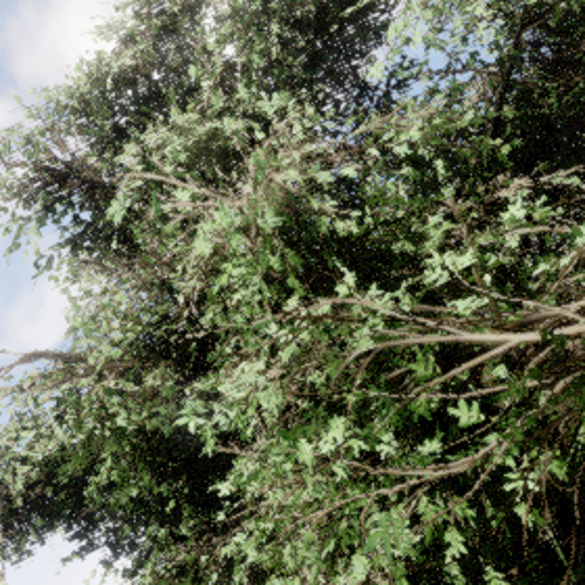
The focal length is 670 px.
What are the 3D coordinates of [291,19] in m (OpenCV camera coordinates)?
(-0.04, -2.60, 6.27)

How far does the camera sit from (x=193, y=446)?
4578mm

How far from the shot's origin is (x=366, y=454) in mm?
2423

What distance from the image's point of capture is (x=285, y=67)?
6868 mm

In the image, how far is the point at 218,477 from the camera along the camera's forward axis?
4977 millimetres

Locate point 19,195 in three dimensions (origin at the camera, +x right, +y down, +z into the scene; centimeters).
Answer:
(-248, -89, 572)

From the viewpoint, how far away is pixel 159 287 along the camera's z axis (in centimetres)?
393

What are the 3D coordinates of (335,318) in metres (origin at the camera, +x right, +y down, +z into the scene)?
(0.11, 0.07, 1.89)

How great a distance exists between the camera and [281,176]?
294cm

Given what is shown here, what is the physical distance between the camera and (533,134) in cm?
572

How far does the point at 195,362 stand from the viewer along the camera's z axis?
14.3 ft

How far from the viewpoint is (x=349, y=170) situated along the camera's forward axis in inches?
110
